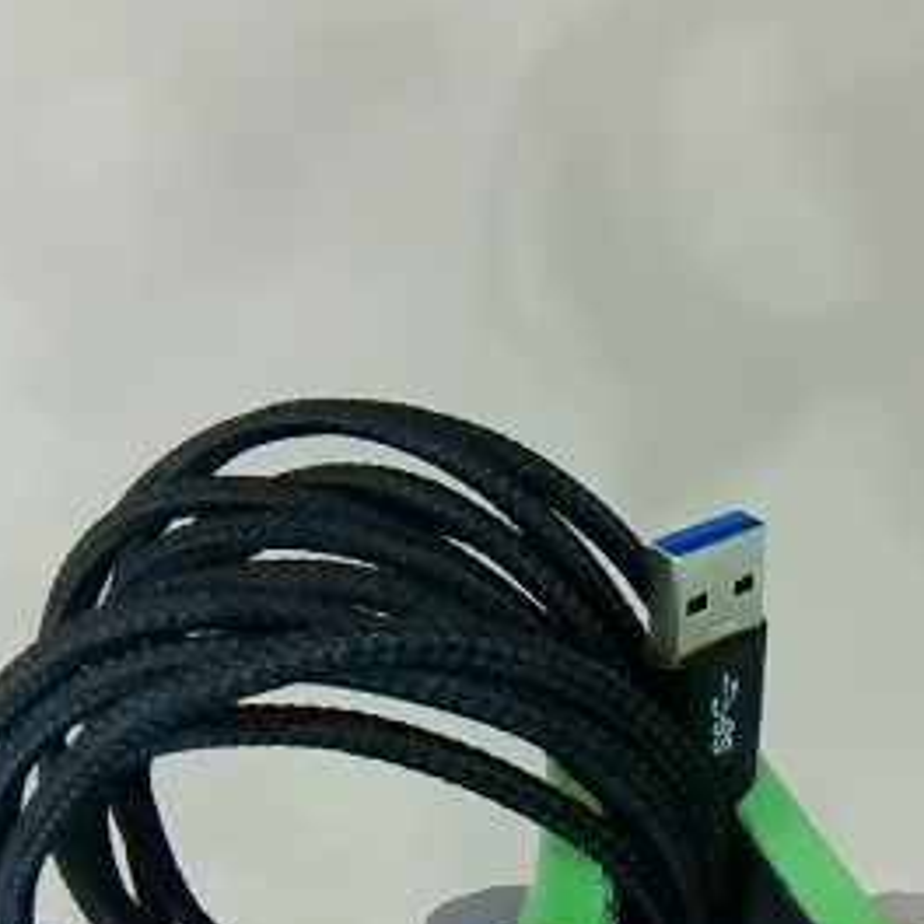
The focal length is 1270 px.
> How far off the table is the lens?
The camera is at 0.285 metres.
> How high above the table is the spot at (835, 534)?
It's 0.000 metres up.
